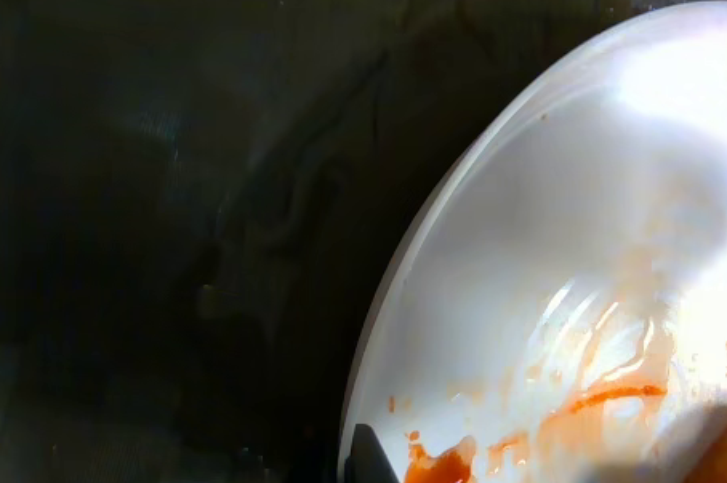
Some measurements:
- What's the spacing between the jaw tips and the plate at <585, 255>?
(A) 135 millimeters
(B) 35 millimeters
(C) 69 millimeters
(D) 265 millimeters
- C
